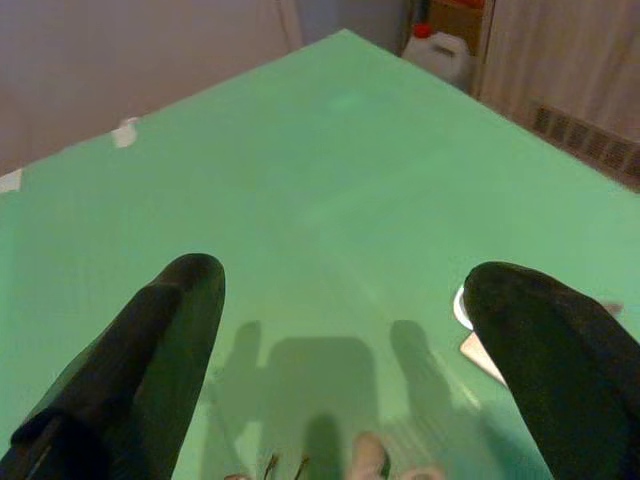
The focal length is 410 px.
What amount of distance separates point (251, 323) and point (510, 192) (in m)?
0.166

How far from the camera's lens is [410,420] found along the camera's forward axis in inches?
6.70

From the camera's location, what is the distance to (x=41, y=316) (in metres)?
0.239

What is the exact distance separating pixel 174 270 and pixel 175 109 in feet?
1.067

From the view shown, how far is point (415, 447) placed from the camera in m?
0.164

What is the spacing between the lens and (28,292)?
9.97 inches

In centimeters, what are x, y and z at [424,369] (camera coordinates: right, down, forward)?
(4.6, 5.7, 18.2)

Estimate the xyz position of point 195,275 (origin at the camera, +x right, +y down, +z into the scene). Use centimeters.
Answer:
(-2.7, 0.7, 8.6)

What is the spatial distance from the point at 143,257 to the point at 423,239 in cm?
17.1

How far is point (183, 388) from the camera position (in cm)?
7.4

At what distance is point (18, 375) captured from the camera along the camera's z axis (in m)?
0.215

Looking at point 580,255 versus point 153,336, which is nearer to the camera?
point 153,336

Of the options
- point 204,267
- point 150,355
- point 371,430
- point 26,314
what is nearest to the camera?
point 150,355

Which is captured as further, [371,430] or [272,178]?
[272,178]

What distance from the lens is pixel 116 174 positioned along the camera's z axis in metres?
0.320

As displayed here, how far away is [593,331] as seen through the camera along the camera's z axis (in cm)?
6.7

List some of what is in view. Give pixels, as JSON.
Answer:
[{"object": "tag", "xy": [479, 350]}]

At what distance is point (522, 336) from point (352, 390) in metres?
0.115
